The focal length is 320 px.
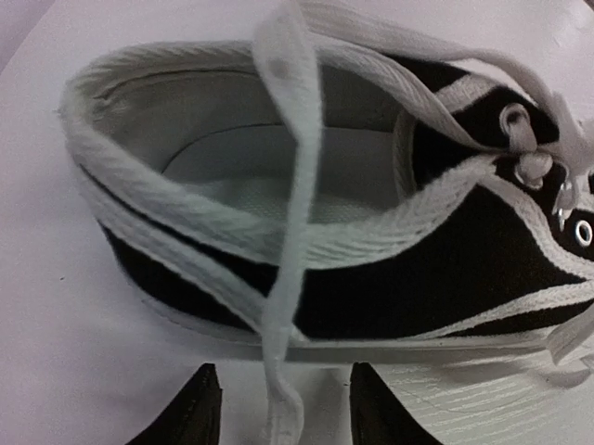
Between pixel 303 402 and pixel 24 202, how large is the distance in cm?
19.6

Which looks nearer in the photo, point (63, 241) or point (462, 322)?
point (462, 322)

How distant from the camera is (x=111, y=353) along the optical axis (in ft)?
0.375

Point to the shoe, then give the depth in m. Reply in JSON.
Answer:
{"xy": [446, 277], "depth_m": 0.058}

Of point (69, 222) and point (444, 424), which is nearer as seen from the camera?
point (444, 424)

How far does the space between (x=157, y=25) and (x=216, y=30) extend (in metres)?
0.060

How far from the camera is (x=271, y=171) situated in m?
0.099

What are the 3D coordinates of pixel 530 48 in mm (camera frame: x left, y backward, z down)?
(-180, -164, -126)

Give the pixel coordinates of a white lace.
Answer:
[295,204]

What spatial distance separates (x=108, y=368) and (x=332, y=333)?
0.108m

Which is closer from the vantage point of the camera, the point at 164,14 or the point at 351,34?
the point at 351,34

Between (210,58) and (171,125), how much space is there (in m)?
0.028

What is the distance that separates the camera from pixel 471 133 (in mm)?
65

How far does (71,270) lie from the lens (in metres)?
0.131

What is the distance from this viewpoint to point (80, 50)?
0.691ft

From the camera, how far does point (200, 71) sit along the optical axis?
6.4 centimetres

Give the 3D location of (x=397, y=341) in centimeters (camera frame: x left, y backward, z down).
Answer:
(-2.6, -6.9, 3.0)

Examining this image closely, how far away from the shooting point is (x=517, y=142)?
6.1cm

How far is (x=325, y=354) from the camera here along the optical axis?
0.108 metres
